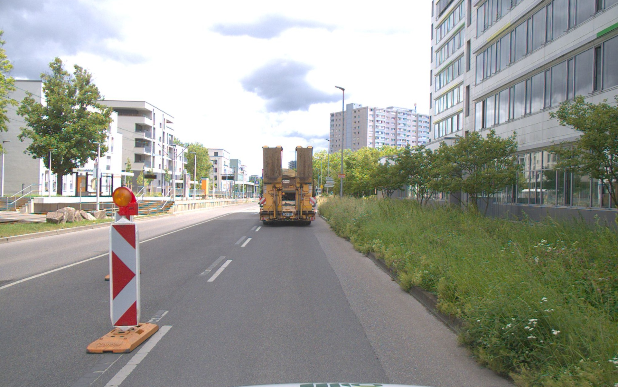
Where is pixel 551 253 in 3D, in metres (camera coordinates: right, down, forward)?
(3.09, 0.78, 6.77)

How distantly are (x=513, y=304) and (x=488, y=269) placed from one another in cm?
81

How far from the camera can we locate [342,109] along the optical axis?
116 feet

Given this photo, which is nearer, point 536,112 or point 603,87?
point 603,87

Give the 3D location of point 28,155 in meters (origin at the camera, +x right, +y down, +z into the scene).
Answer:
(-34.44, -4.01, 62.59)

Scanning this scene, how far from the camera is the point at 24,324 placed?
6097 millimetres

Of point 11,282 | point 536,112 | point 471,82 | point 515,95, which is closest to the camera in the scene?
point 11,282

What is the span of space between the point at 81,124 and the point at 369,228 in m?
45.5

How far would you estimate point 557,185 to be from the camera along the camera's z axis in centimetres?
2593

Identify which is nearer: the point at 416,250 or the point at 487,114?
the point at 416,250

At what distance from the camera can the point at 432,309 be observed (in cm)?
690

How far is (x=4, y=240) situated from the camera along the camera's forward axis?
1547 centimetres

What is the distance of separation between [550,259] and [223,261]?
24.0 feet

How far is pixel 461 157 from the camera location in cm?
2049

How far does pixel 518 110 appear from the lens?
1211 inches

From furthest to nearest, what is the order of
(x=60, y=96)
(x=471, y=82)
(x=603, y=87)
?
(x=60, y=96) > (x=471, y=82) > (x=603, y=87)

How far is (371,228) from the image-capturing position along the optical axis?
1363 centimetres

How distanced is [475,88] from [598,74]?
1533cm

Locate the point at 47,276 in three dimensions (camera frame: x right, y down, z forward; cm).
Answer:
(-494, 152, 962)

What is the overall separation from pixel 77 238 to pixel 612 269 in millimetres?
16653

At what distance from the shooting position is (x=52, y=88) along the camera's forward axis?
51.8 metres

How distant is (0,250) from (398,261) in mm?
11361

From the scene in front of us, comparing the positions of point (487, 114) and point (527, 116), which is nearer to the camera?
point (527, 116)
